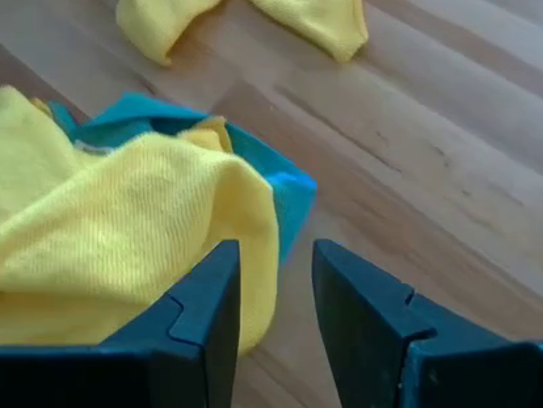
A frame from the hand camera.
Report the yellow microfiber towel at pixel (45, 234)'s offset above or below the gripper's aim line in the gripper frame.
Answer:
2.9 centimetres down
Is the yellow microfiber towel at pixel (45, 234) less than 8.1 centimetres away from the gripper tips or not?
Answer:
nope
